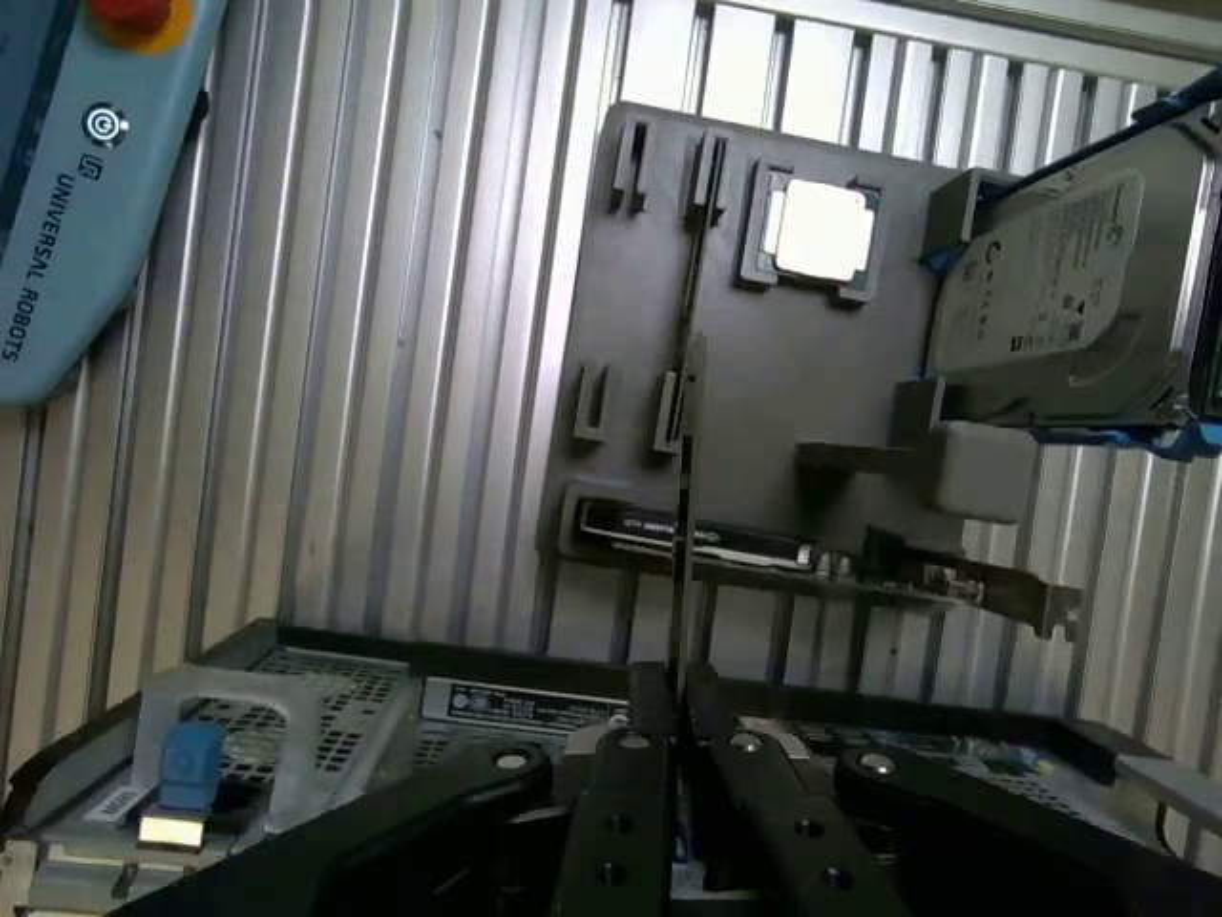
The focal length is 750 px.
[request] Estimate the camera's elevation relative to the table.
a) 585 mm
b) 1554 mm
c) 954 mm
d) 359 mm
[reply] d
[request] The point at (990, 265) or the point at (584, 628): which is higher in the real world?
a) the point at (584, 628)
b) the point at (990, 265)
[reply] b
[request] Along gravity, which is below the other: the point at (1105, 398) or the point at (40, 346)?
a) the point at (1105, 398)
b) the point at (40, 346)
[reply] b
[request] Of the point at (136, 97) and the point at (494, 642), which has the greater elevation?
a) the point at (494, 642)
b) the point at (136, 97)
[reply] b
